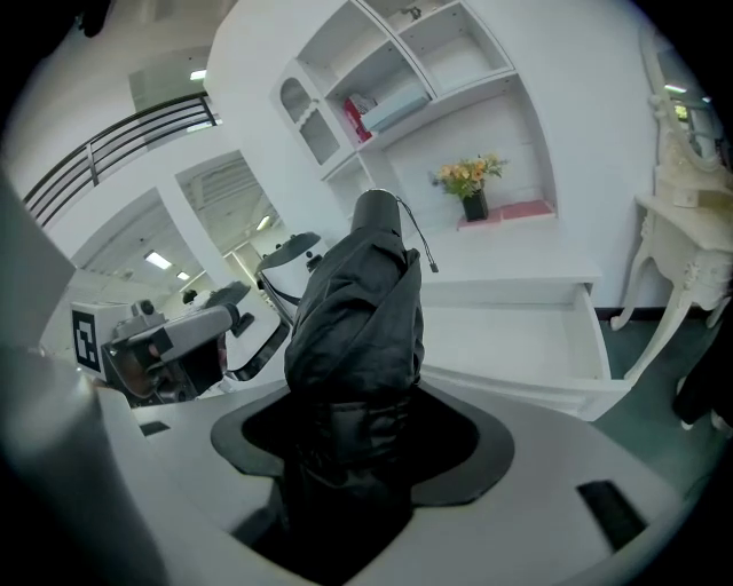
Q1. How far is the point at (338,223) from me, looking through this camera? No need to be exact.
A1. roughly 133 centimetres

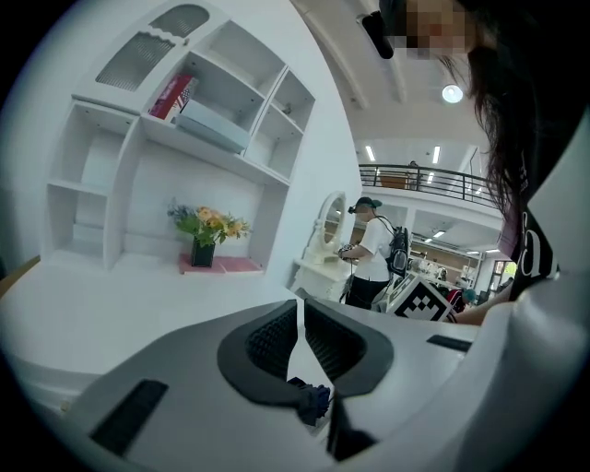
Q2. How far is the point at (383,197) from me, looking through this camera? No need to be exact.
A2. roughly 360 centimetres

